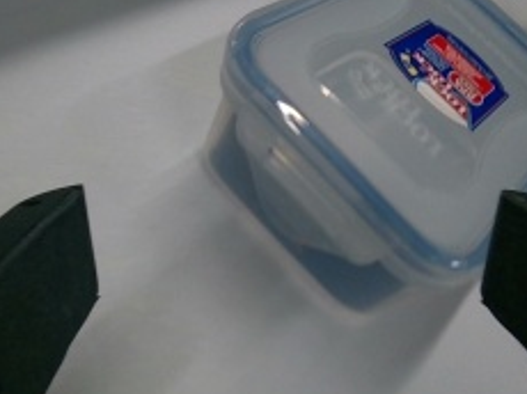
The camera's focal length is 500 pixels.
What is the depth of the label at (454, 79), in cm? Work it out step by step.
Actual span ≈ 3.6 cm
Edges: (407, 32), (490, 115)
Apparent span = √((490 - 407)² + (115 - 32)²) = 117 px
Distance from the camera = focal length × actual span / apparent span = 500 × 3.6 / 117 = 15.4 cm
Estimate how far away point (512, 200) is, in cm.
9.2
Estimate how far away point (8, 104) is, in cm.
15.5
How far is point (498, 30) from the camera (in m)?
0.18
